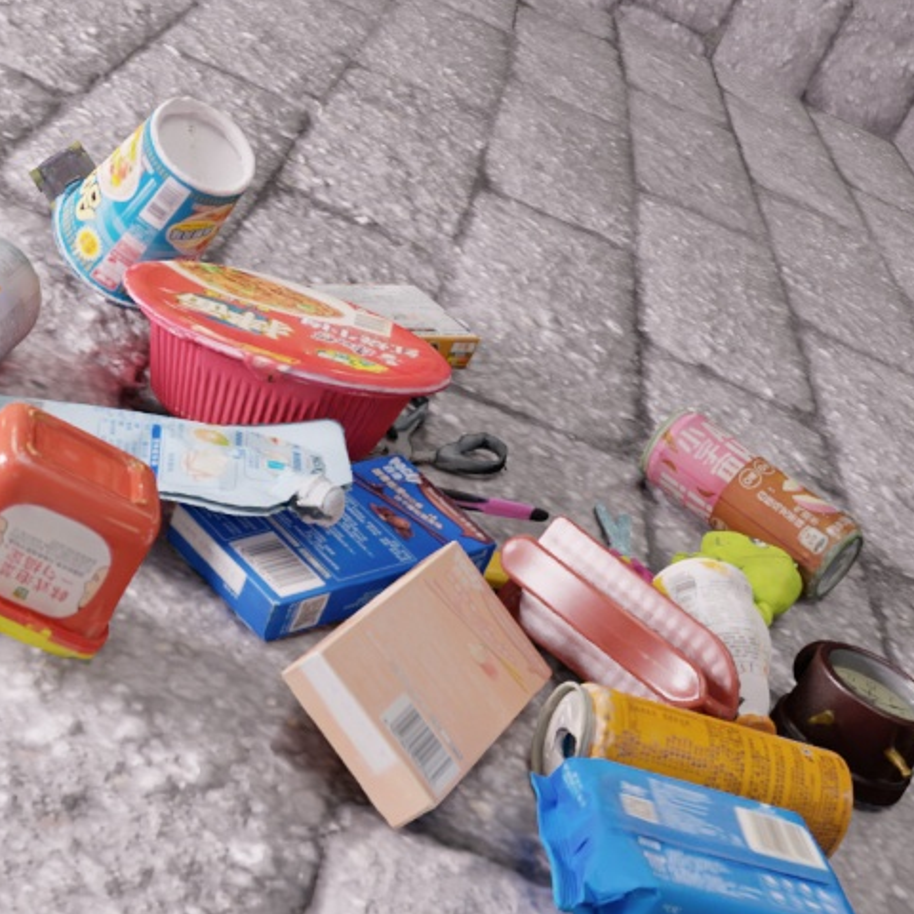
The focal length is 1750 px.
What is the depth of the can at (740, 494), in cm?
115.0
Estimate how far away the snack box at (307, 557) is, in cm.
89.5
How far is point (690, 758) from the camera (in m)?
0.79
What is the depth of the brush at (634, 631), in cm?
89.1
